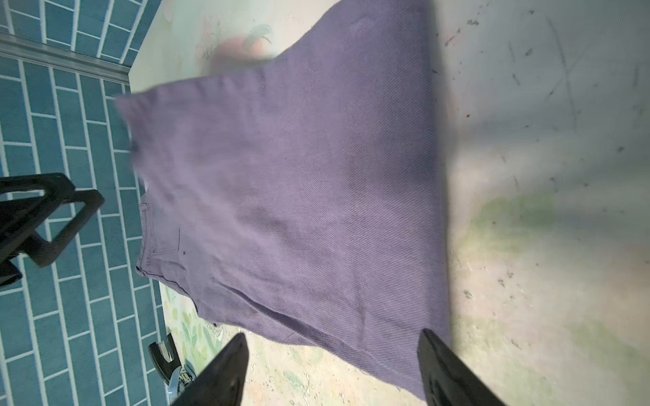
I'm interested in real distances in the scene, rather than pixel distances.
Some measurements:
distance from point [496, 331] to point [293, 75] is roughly 21.4 cm
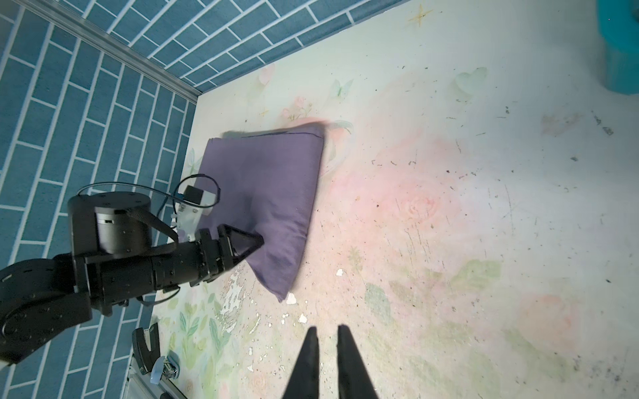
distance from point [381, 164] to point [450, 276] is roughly 16.1 cm
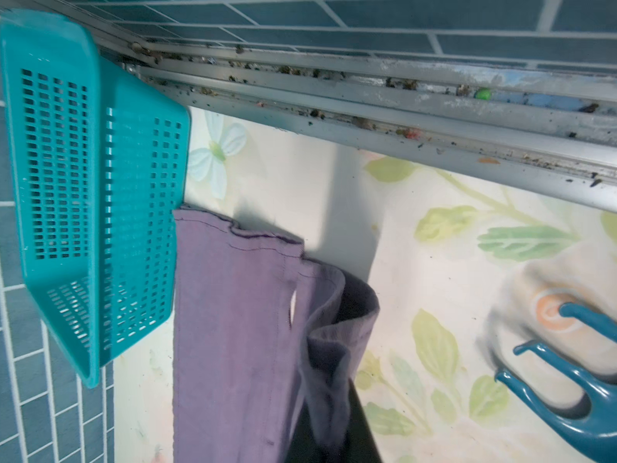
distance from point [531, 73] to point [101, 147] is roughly 35.5 cm
